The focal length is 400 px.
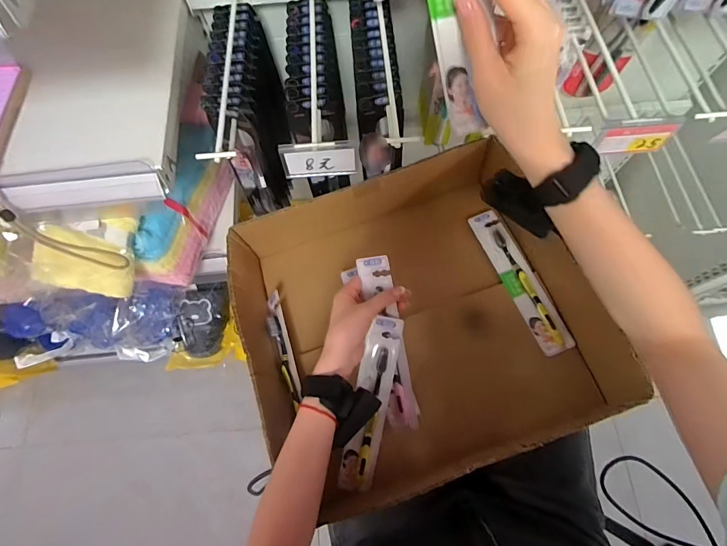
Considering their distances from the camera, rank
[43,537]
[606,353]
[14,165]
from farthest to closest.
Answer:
[43,537], [606,353], [14,165]

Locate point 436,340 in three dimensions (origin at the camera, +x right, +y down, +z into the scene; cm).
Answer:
(10.7, 9.9, 57.9)

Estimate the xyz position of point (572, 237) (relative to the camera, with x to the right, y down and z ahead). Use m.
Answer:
(0.173, -0.030, 0.330)

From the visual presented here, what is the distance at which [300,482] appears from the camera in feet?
1.31

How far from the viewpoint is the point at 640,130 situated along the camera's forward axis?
400 millimetres

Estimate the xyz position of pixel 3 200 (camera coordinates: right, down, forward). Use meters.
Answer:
(-0.381, -0.077, 0.422)

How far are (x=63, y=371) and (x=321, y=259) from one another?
100.3cm

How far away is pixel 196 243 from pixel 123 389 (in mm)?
929

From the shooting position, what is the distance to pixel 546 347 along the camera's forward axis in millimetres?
544

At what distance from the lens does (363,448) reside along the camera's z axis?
510mm

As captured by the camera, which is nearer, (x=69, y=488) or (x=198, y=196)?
(x=198, y=196)

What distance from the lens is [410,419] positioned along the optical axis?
20.36 inches

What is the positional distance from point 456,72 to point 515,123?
66mm

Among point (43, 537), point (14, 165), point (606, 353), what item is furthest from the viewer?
point (43, 537)

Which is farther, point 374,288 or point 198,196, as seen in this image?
point 198,196

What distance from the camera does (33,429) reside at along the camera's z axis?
118.3 cm

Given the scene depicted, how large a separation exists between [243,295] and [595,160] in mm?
431

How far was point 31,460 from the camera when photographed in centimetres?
116.4

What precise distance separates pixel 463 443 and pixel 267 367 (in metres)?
0.28

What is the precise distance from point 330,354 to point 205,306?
611 mm

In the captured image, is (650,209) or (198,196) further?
(650,209)

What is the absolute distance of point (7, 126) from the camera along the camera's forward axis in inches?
17.29

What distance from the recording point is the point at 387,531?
499 mm
